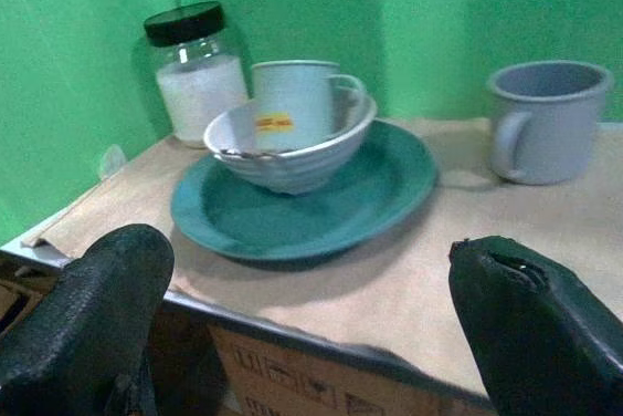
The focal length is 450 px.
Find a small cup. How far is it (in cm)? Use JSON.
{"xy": [550, 101], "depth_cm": 31.7}
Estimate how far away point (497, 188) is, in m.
0.36
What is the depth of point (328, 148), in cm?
34.0
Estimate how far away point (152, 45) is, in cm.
49.1
